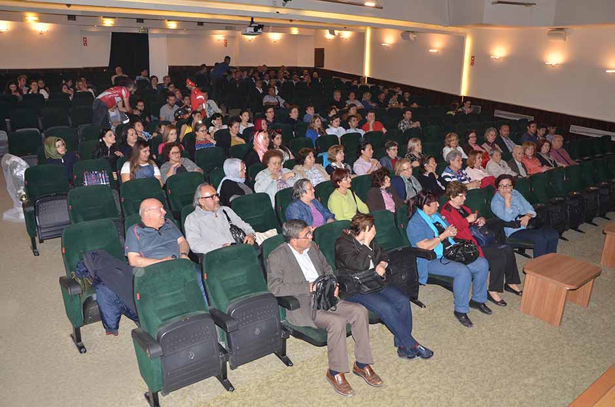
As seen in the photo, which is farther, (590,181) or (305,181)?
(590,181)

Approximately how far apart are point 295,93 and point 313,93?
56 centimetres

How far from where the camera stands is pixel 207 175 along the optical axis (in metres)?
6.82

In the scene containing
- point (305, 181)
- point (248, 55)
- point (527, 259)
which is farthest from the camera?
point (248, 55)

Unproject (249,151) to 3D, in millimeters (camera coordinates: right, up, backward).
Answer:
(-810, 723, -6969)

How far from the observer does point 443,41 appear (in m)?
15.2

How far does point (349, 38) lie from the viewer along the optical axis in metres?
20.0

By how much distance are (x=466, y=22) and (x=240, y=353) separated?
464 inches

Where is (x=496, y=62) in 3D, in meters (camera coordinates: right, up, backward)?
(5.22, 3.90, -13.74)

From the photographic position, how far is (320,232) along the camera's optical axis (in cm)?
457

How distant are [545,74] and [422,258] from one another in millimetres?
9831

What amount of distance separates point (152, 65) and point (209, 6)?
10.9 metres

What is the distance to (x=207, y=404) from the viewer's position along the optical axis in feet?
11.6

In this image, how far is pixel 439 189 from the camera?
21.6 ft

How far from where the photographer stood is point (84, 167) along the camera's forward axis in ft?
20.2

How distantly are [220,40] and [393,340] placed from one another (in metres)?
19.5

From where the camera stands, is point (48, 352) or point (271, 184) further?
point (271, 184)

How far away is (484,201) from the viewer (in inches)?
241

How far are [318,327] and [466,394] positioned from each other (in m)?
1.21

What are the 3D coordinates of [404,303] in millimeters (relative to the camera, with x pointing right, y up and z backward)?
(802, -832, -4145)

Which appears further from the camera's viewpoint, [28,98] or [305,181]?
[28,98]

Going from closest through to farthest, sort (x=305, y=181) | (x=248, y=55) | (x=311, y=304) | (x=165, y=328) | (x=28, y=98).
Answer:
1. (x=165, y=328)
2. (x=311, y=304)
3. (x=305, y=181)
4. (x=28, y=98)
5. (x=248, y=55)

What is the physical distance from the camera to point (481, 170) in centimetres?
735
